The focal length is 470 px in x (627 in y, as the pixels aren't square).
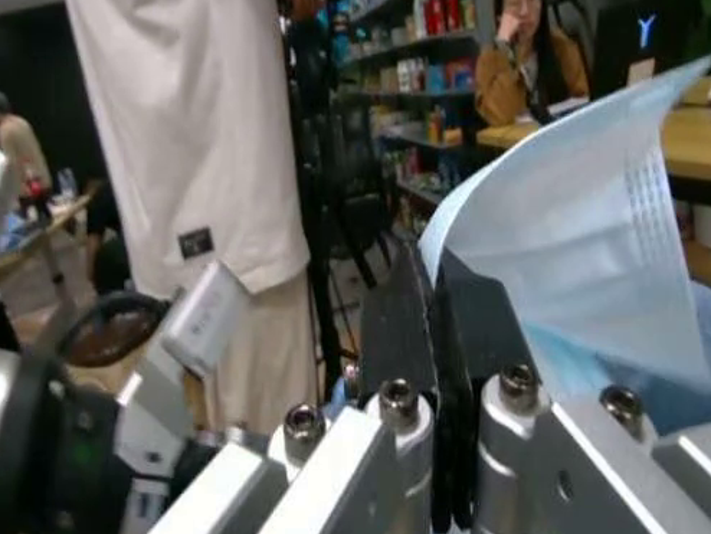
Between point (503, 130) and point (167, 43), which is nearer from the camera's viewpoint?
point (167, 43)

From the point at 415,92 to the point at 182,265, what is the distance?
2.30 metres

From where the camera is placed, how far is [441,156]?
102.52 inches

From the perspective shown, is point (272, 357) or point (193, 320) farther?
point (272, 357)

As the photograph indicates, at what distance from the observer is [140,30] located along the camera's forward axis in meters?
0.63

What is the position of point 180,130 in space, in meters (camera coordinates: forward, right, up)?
(0.663, -0.245, 0.144)

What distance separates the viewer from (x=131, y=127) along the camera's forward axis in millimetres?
665

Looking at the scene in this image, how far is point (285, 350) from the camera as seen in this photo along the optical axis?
789mm

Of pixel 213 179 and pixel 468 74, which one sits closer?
pixel 213 179

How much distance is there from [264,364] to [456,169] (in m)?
1.83

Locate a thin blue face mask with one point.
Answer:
[592,249]

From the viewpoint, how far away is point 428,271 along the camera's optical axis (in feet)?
0.44

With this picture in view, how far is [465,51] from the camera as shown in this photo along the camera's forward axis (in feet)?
8.06

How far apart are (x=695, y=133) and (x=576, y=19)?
210.8 centimetres

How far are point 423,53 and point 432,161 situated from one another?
483 millimetres

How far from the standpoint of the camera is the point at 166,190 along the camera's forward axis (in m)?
0.69

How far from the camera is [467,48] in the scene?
95.71 inches

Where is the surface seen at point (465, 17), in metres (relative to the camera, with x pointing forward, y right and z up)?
(2.394, 0.576, 0.972)
